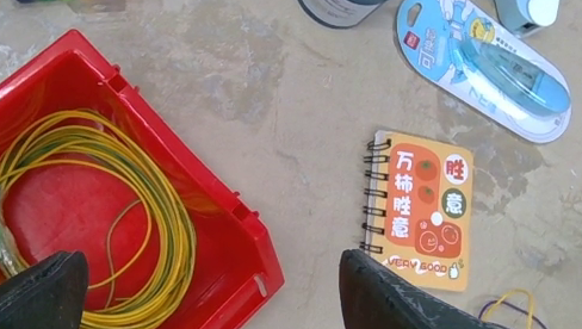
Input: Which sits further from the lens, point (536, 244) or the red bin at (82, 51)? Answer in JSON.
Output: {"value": "point (536, 244)"}
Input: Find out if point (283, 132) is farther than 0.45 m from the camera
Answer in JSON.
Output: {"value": false}
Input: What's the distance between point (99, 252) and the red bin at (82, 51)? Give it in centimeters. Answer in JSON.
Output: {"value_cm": 12.3}
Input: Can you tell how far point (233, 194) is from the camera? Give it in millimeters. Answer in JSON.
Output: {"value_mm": 257}
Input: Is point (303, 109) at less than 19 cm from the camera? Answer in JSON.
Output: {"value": false}
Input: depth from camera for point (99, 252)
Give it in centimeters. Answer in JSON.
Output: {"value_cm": 29.7}
